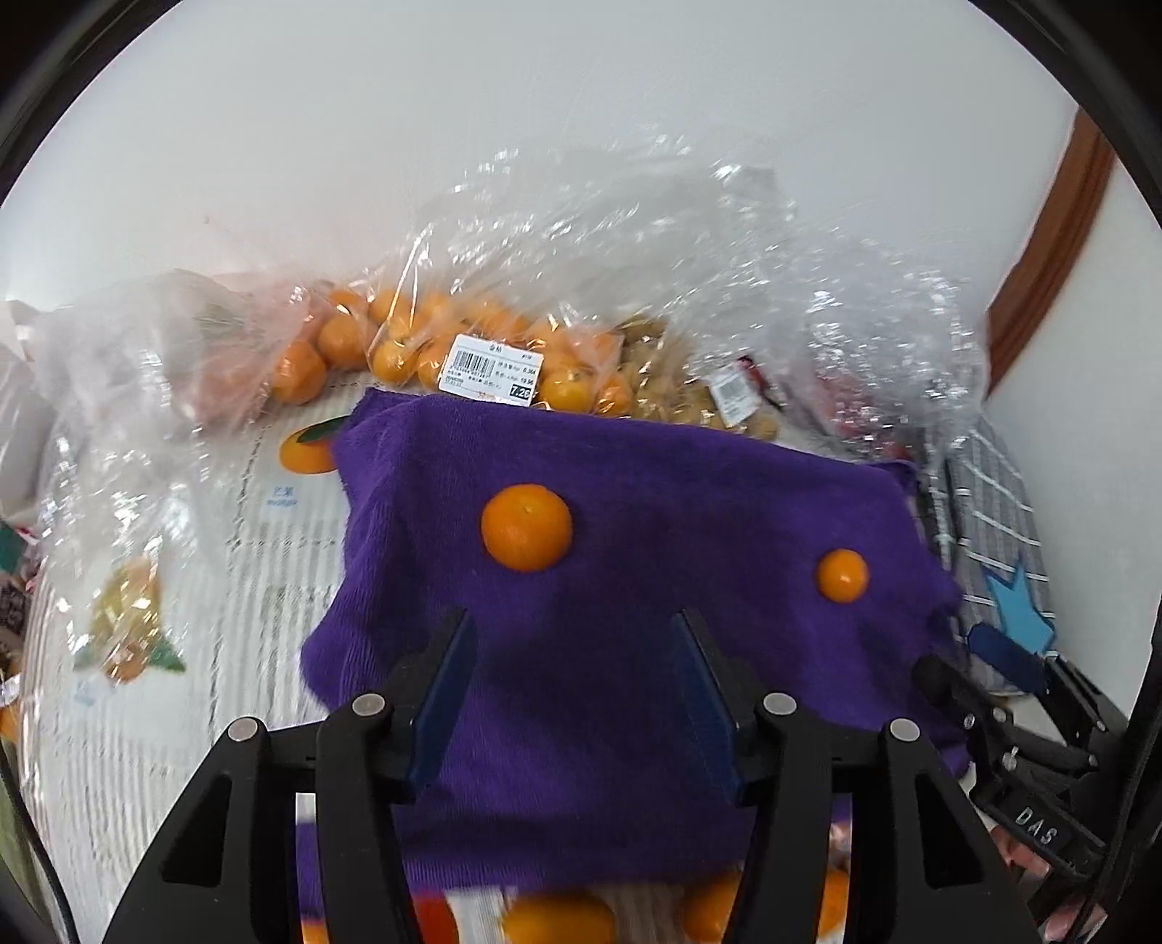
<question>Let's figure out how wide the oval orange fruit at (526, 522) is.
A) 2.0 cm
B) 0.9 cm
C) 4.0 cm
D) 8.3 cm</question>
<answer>C</answer>
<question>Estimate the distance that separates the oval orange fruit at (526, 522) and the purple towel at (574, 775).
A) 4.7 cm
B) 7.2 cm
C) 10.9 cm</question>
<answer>C</answer>
